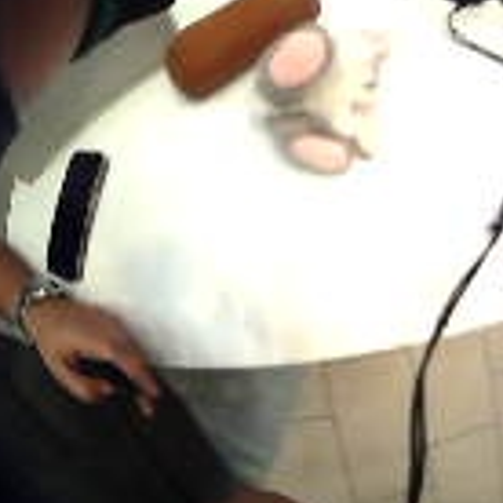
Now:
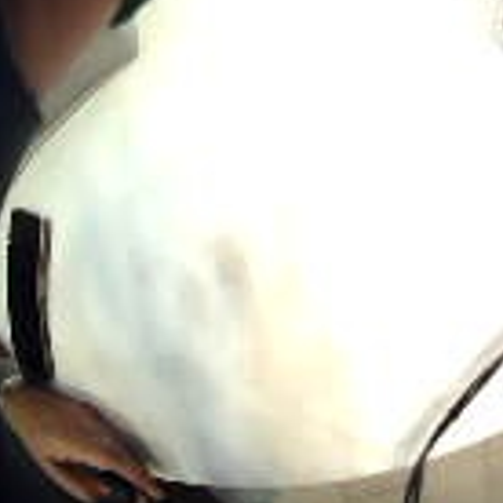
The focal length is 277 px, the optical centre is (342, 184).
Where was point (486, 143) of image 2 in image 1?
[427, 98]
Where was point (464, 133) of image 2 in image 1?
[410, 91]
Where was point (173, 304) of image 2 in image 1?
[206, 196]
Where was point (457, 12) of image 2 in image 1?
[412, 18]
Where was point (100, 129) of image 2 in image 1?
[162, 97]
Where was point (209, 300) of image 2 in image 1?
[231, 191]
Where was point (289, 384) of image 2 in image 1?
[280, 249]
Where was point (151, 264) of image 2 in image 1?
[194, 172]
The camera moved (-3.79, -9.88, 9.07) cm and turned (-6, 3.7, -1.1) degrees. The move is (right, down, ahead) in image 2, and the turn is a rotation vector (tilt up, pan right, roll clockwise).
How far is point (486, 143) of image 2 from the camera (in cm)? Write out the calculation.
Same point in image 1: (427, 98)
Lens distortion: too large to triangulate
Estimated depth ≈ 21.4 cm
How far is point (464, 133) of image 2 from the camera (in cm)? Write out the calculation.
Same point in image 1: (410, 91)
Lens distortion: too large to triangulate
Estimated depth ≈ 21.5 cm
